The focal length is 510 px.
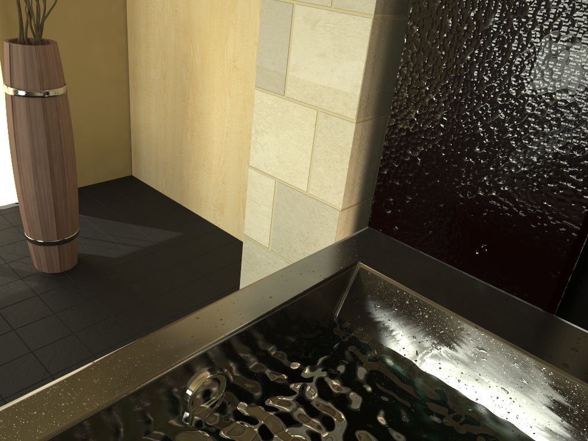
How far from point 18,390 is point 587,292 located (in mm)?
1833

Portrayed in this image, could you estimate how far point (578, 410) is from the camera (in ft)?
2.91

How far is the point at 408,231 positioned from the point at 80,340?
4.17 feet

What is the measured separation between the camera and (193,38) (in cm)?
252

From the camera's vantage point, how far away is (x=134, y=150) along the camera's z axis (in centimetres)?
318

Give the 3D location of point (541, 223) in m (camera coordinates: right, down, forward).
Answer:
(0.64, 0.03, 1.31)

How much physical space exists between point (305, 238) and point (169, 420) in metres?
1.09

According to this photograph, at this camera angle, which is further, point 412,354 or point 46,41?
point 46,41

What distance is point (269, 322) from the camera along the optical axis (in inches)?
38.6

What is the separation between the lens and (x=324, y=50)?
5.26ft

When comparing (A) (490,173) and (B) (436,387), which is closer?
(B) (436,387)

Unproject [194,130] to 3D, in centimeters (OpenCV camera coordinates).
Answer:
(-53, -44, 271)

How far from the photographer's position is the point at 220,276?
2.37m

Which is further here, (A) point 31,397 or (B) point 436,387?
(B) point 436,387

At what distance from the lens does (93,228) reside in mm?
2635

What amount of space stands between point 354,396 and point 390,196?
2.56ft

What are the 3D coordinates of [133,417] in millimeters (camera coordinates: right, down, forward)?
(-249, 318, 790)

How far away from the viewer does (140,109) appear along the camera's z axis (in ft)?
9.88

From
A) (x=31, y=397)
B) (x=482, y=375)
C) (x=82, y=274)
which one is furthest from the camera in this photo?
(x=82, y=274)

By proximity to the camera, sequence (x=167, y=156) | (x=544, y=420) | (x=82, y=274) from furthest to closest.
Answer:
1. (x=167, y=156)
2. (x=82, y=274)
3. (x=544, y=420)

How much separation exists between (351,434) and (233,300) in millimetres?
324

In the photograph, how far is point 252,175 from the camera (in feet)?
6.54

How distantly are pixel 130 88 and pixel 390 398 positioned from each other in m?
2.61
